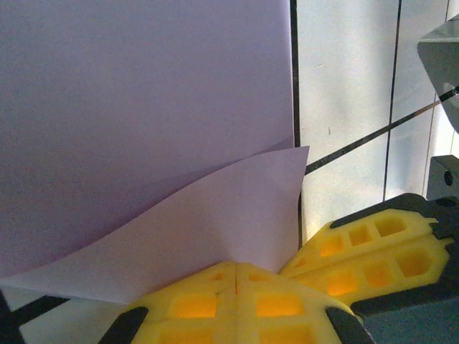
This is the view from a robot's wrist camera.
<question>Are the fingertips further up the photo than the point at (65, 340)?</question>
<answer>Yep.</answer>
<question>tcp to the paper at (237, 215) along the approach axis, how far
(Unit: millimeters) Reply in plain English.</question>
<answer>About 11 millimeters along the axis.</answer>
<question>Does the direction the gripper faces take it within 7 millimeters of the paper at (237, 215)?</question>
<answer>nope</answer>
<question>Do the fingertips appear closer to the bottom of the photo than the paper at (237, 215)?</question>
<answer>Yep.</answer>
